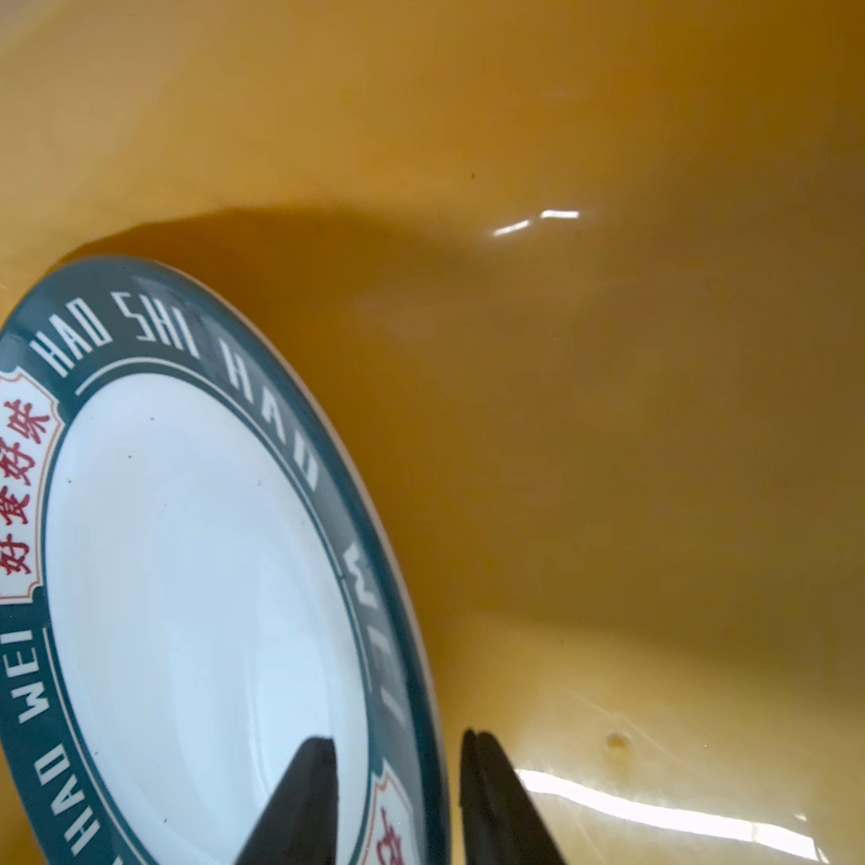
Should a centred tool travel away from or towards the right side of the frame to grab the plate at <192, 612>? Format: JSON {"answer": "away from"}
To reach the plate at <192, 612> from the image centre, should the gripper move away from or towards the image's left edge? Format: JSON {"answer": "towards"}
